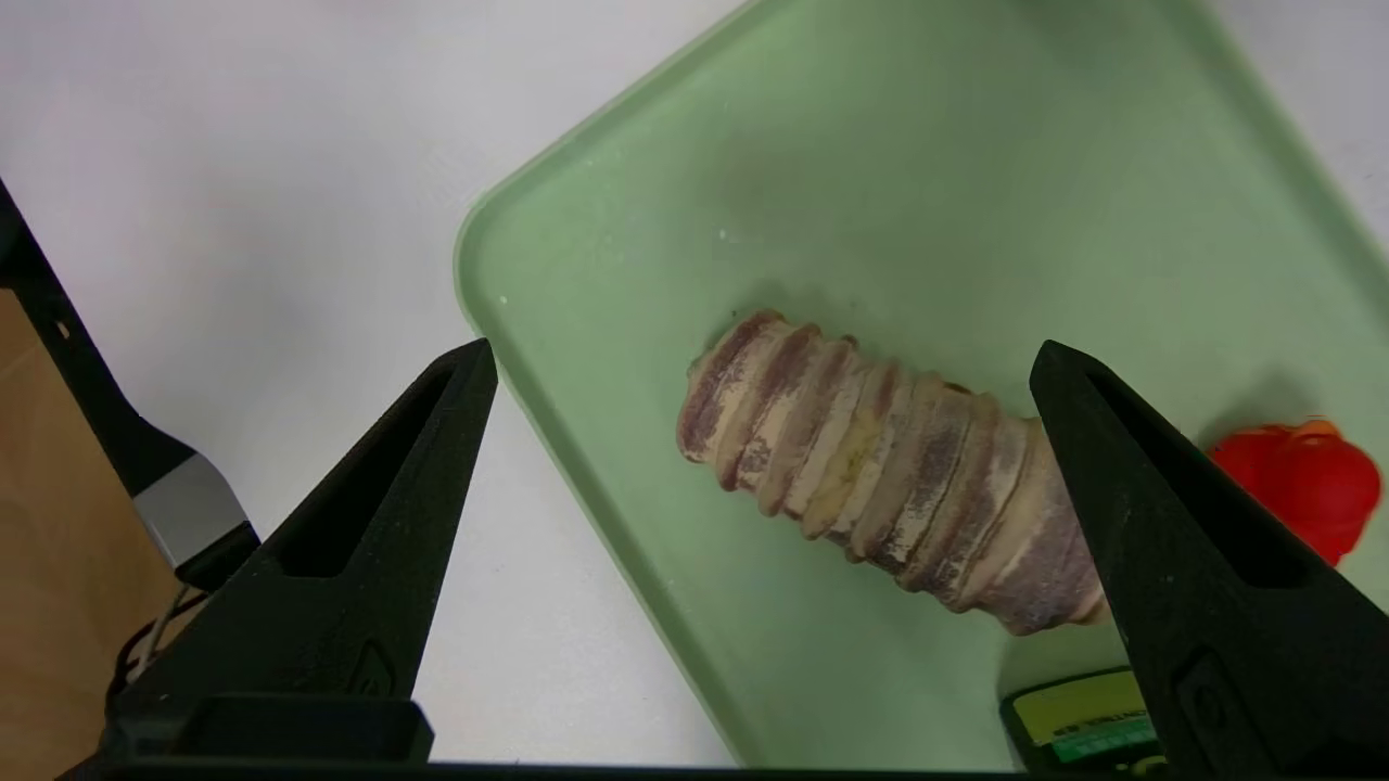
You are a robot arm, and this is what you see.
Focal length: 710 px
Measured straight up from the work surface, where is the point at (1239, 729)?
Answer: ~19 cm
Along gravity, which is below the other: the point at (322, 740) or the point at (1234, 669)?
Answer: the point at (1234, 669)
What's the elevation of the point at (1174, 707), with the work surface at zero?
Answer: ~18 cm
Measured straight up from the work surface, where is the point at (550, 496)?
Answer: ~0 cm
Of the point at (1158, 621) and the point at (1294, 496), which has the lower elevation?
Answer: the point at (1294, 496)
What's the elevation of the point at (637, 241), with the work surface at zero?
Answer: ~0 cm
